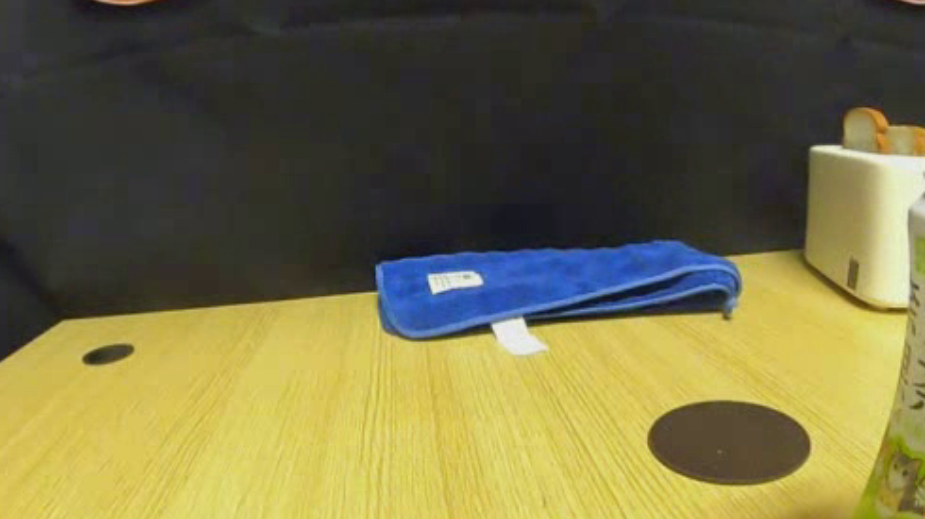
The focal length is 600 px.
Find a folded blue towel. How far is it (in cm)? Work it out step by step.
Location: (554, 285)
Edges: (380, 300), (736, 270)
Size in the image = √((736 − 380)² + (300 − 270)²) = 357 px
True size ≈ 35.2 cm
Distance from the camera = focal length × true size / size in the image = 600 × 35.2 / 357 = 59.2 cm
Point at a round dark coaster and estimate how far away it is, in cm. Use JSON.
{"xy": [729, 442], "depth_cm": 32.9}
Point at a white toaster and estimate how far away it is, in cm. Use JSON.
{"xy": [863, 216], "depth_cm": 49.1}
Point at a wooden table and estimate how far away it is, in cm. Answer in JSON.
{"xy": [187, 489], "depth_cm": 30.9}
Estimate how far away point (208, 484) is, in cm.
31.5
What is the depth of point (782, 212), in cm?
68.2
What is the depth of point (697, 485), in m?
0.29
